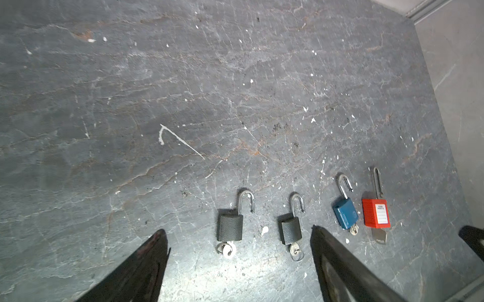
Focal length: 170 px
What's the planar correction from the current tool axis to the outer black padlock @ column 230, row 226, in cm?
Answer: 1.3 cm left, then 9.6 cm down
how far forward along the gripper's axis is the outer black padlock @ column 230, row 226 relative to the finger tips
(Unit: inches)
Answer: 3.3 in
